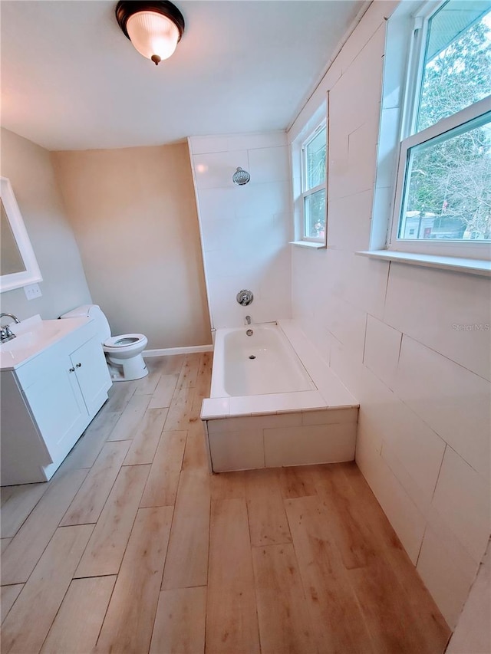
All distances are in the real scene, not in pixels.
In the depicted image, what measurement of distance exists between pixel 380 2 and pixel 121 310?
3.06m

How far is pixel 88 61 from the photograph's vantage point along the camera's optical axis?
130 centimetres

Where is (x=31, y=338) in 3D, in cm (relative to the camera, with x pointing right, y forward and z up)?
(-160, 188, -9)

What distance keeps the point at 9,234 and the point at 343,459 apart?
9.87ft

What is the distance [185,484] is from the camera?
149 cm

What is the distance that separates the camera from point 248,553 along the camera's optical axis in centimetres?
115

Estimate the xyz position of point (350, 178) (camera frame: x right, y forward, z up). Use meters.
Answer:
(0.56, 1.34, 0.80)

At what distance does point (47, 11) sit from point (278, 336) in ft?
7.97

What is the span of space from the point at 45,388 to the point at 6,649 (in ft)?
3.54

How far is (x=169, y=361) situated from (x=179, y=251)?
51.8 inches

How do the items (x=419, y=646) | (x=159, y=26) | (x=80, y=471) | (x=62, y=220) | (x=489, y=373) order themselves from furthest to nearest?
(x=62, y=220)
(x=80, y=471)
(x=159, y=26)
(x=419, y=646)
(x=489, y=373)

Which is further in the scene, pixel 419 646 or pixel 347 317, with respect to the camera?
pixel 347 317

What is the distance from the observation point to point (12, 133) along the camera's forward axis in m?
2.03

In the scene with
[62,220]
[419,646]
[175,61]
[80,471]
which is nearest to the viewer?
[419,646]

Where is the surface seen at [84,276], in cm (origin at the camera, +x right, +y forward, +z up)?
(-183, 284, 57)

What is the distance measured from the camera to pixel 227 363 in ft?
8.16

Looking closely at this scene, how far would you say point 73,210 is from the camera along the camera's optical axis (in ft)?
8.73

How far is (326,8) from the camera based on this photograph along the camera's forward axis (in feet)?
3.61

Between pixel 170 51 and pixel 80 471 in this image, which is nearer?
pixel 170 51

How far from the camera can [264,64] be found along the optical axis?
1.43 metres

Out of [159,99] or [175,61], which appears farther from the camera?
[159,99]

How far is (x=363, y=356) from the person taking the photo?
1367 millimetres

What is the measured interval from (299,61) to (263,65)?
0.20 meters
